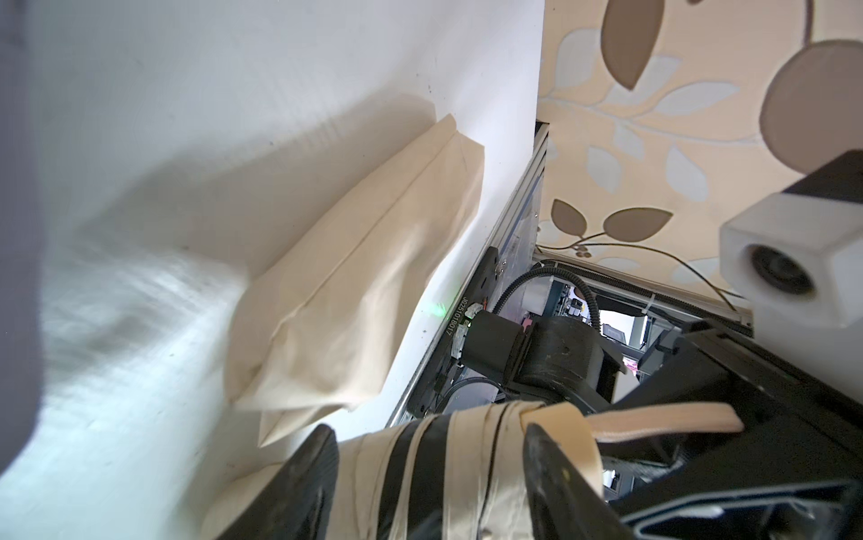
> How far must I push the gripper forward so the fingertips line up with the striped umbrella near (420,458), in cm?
1.2
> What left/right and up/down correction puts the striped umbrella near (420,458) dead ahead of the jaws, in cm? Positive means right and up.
-0.4, -2.8
